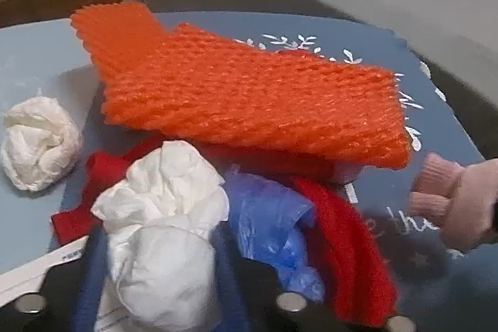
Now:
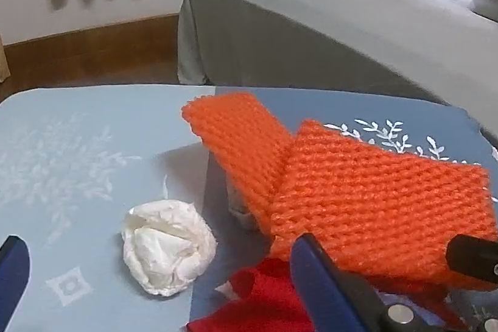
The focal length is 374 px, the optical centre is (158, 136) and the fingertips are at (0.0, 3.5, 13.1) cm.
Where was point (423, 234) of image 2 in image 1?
[294, 113]
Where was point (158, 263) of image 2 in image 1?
[21, 155]
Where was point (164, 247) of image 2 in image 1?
[27, 139]
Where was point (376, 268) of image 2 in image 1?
[226, 134]
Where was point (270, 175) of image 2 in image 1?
[130, 64]
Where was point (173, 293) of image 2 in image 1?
[41, 188]
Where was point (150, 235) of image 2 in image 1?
[16, 130]
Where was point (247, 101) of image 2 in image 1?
[133, 9]
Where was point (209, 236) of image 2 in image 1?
[69, 125]
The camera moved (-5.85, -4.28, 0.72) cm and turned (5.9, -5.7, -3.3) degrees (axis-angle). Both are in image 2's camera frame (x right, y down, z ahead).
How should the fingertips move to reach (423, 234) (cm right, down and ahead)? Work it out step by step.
In image 1: (294, 113)
Lens distortion: too large to triangulate
Depth by eye ≈ 15.3 cm
Right of the camera ≈ 13.7 cm
Down from the camera ≈ 5.1 cm
From the fingertips = (right, down, depth) − fingertips = (13.7, 5.1, 15.3) − (0.0, 3.5, 13.1) = (13.7, 1.6, 2.2) cm
Between the fingers? no
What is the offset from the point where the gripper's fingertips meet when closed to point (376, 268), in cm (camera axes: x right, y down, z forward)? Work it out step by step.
In image 1: (226, 134)
Lens distortion: too large to triangulate
Depth by eye ≈ 14.9 cm
Right of the camera ≈ 10.4 cm
Down from the camera ≈ 6.4 cm
From the fingertips = (right, down, depth) − fingertips = (10.4, 6.4, 14.9) − (0.0, 3.5, 13.1) = (10.4, 2.9, 1.8) cm
Between the fingers? no
